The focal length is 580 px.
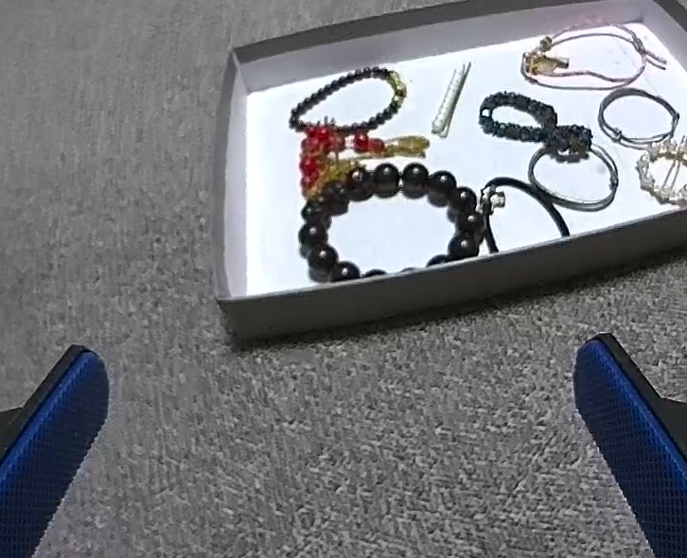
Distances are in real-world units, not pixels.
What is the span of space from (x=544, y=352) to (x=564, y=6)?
0.24m

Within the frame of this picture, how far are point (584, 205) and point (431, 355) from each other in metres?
0.11

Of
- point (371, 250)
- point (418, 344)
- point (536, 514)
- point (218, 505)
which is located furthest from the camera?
point (371, 250)

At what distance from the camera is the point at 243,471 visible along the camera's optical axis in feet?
0.71

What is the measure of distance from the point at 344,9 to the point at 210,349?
27.8 centimetres

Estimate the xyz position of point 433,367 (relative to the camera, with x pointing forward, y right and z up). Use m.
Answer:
(0.233, 0.036, -0.036)

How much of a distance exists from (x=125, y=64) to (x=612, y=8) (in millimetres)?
357

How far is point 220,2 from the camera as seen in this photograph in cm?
43.3

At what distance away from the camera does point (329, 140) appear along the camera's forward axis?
11.96 inches

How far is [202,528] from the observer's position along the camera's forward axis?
8.02 inches

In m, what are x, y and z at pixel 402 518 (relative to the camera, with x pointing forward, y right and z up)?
(0.198, 0.021, -0.088)

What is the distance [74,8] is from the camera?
1.535 feet

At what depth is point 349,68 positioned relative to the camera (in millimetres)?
352

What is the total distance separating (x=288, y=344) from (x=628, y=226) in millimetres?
152

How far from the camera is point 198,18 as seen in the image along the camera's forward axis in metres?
0.42

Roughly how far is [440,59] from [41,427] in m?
0.33

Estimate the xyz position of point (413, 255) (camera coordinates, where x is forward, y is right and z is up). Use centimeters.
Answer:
(26.8, 3.2, 1.0)

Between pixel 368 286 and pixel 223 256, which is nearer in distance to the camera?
pixel 368 286

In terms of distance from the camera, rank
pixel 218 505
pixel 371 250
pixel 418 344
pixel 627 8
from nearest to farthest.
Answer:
pixel 218 505 → pixel 418 344 → pixel 371 250 → pixel 627 8

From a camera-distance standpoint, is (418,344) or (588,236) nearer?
(588,236)

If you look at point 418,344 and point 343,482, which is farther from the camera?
point 418,344

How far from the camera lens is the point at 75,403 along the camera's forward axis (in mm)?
94

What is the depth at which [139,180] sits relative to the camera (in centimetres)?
32.5
